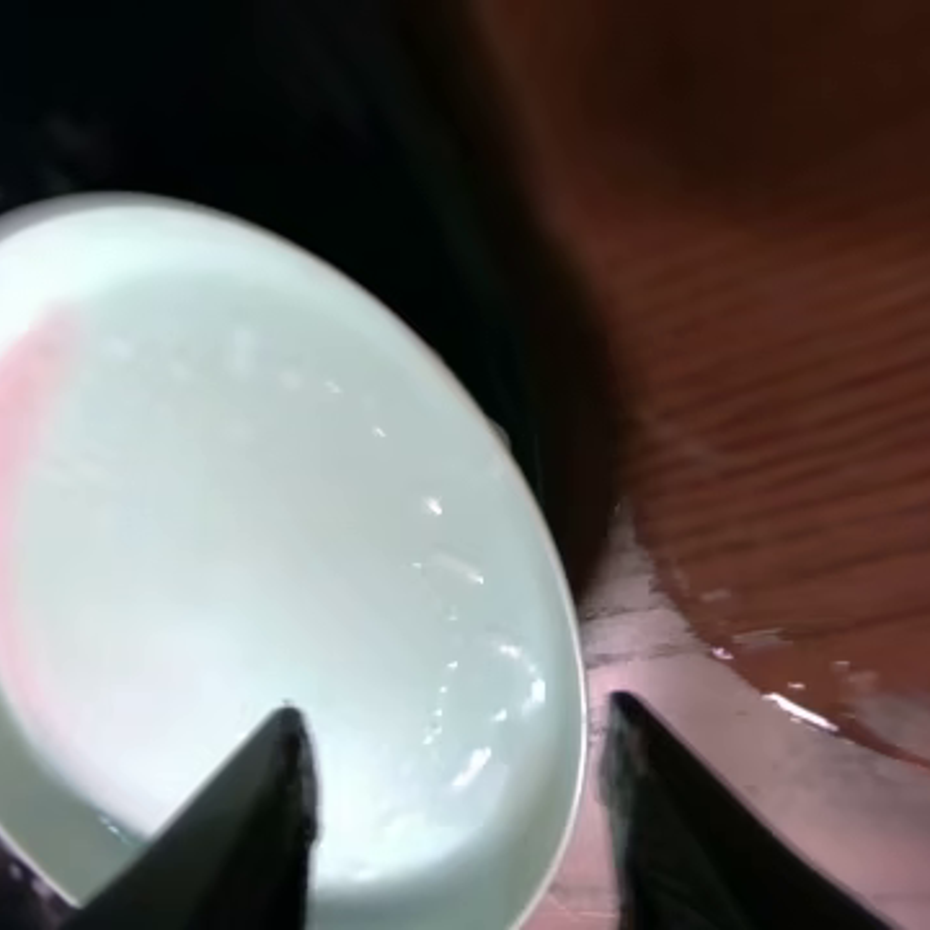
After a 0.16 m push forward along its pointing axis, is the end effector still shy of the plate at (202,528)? no
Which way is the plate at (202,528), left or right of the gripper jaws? left
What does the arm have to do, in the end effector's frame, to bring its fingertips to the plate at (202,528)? 0.054 m left, 0.024 m down and 0.099 m forward
